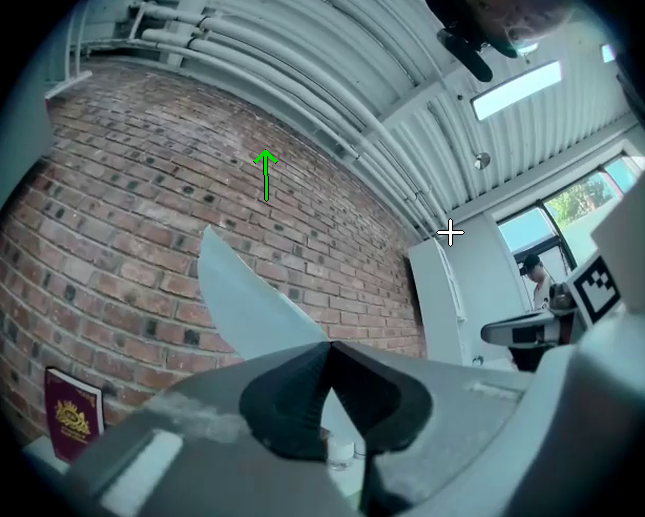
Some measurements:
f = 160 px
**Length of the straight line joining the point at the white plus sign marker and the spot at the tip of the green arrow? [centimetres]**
around 240.8 centimeters

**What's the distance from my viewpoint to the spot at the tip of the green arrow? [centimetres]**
around 70.3 centimeters

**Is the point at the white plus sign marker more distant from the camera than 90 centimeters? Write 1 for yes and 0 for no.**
1

